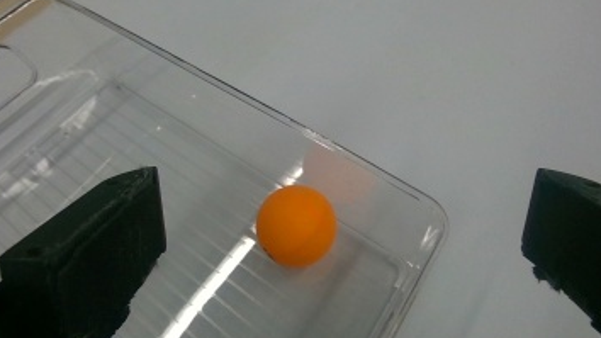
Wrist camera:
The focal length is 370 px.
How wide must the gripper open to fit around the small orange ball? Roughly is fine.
37 millimeters
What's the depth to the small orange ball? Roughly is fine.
169 millimeters
